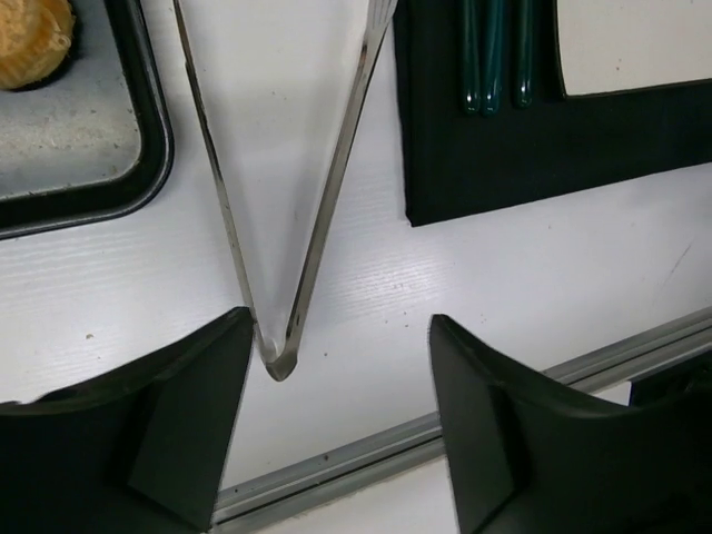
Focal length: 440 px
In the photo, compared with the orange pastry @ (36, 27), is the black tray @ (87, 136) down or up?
Down
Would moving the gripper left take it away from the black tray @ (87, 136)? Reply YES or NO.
NO
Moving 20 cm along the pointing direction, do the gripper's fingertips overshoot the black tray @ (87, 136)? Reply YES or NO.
YES
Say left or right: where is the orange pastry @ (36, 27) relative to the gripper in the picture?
Left
